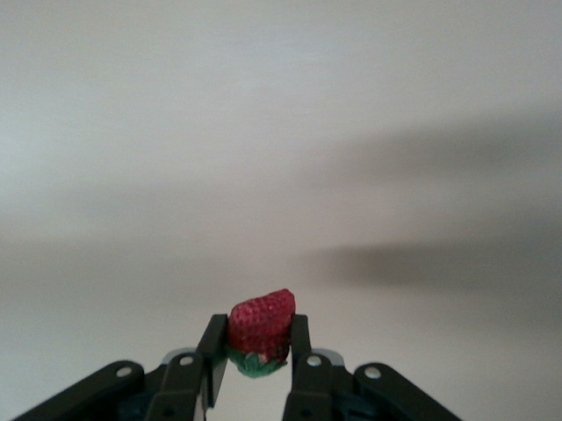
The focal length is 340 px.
Side to side, the width of the strawberry is about 26 millimetres.
In this image, the depth of the strawberry is roughly 142 millimetres.
